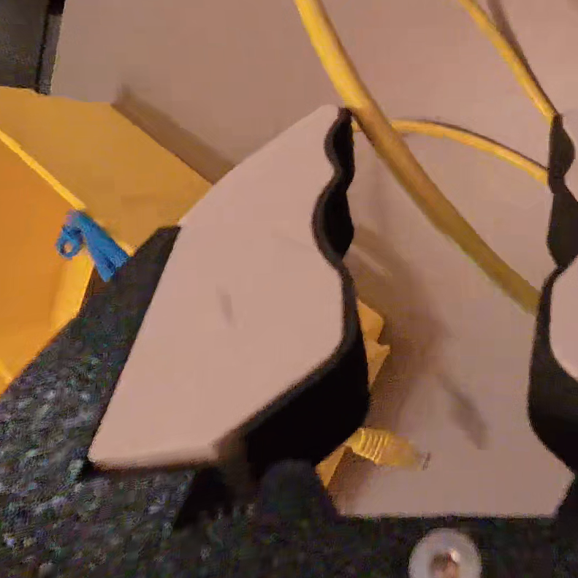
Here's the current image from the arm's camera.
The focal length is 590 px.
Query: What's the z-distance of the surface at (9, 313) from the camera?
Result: 51.5 centimeters
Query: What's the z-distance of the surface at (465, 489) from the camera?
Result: 31.7 centimeters
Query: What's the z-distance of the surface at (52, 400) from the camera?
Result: 8.0 centimeters
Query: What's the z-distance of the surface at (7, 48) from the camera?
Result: 52.3 centimeters
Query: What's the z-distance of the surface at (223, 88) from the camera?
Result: 37.5 centimeters
